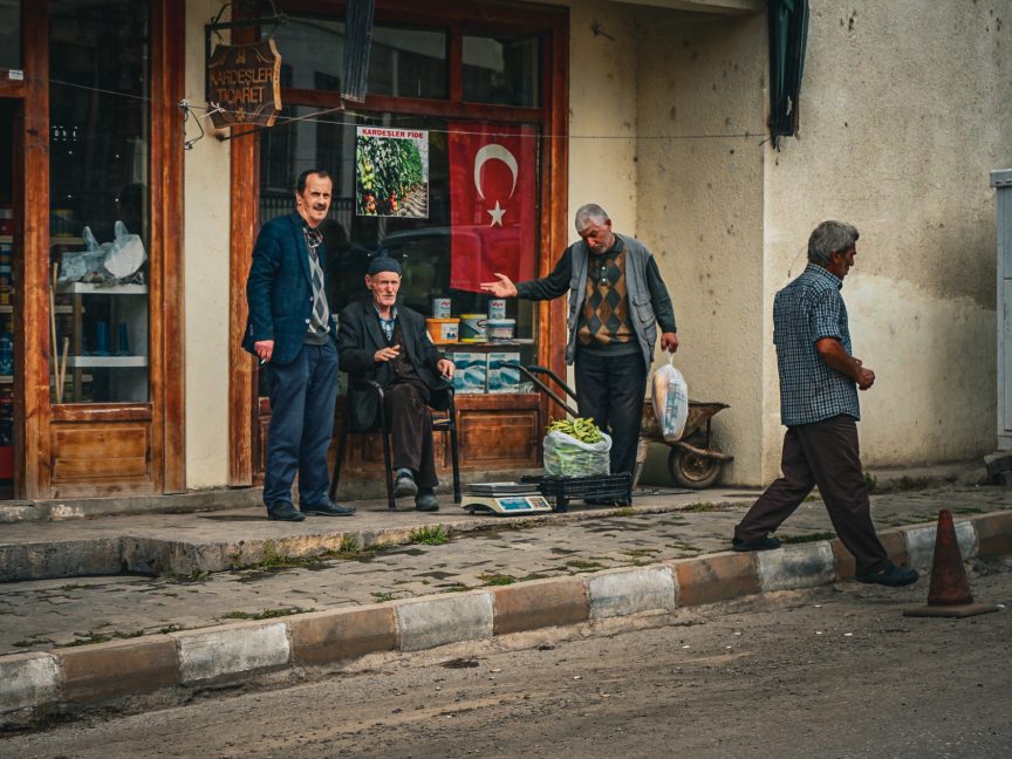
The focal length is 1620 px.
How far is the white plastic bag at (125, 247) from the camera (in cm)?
989.1
